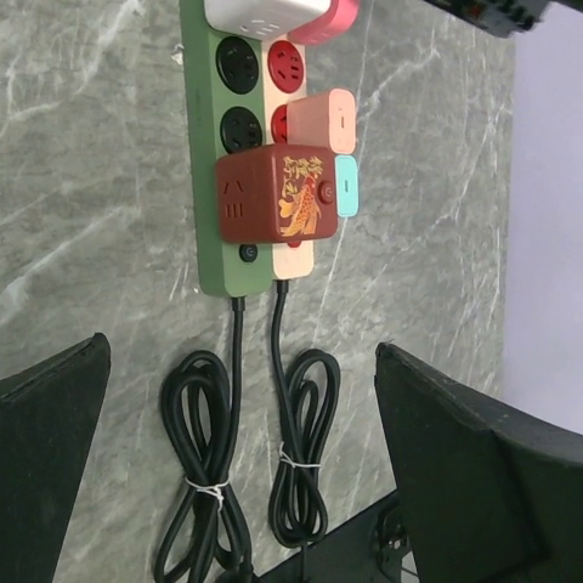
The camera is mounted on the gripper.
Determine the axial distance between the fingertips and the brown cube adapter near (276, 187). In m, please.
Roughly 0.135 meters ahead of the tips.

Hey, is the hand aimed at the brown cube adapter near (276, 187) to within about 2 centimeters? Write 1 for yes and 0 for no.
0

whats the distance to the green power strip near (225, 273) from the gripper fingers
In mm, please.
Looks like 178 millimeters.

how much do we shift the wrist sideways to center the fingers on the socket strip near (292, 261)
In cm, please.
Just about 2.9 centimeters to the right.

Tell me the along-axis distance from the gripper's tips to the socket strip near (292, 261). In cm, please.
17.2 centimeters in the pointing direction.

